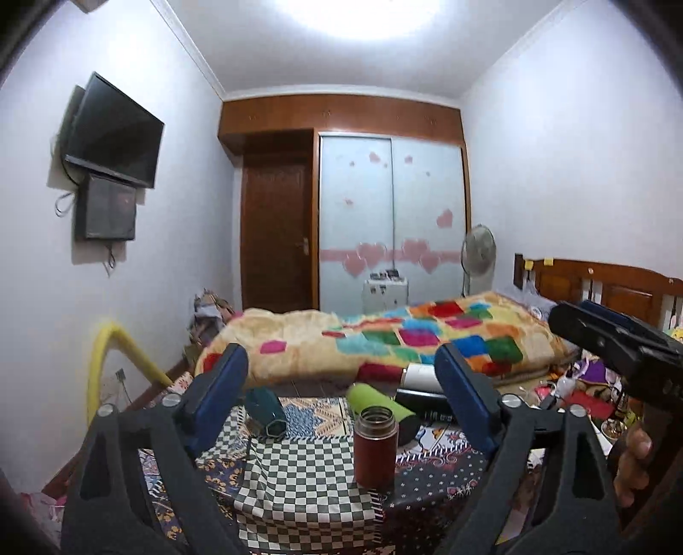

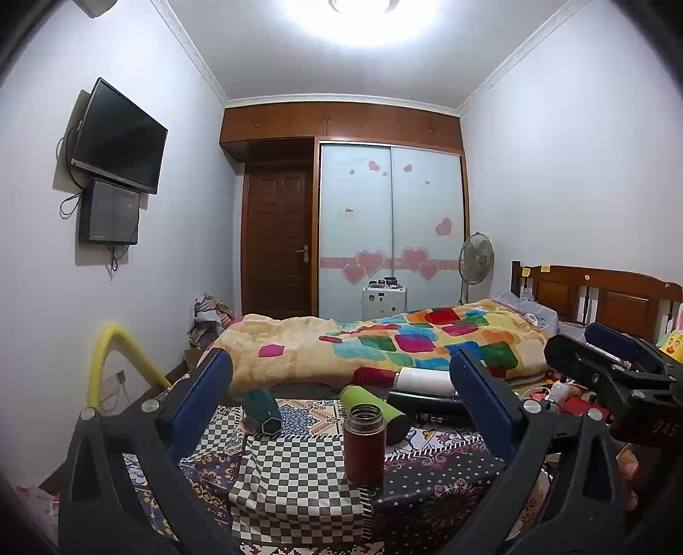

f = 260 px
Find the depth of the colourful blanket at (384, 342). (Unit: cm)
About 102.6 cm
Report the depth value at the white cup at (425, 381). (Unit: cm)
About 52.1 cm
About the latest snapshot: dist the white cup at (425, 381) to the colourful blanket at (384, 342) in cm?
About 50.7 cm
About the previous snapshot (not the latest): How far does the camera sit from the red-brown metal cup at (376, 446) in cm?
About 27.5 cm
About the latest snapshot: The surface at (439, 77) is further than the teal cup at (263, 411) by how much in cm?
About 133.3 cm
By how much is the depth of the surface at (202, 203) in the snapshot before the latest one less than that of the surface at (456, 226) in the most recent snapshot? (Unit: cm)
39.5 cm
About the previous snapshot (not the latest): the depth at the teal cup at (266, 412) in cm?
About 41.6 cm
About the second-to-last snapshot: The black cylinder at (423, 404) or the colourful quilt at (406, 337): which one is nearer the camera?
The black cylinder
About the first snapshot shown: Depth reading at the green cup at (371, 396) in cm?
About 47.1 cm
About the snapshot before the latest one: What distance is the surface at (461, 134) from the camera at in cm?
About 233.3 cm
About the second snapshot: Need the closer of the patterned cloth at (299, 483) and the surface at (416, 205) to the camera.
The patterned cloth at (299, 483)
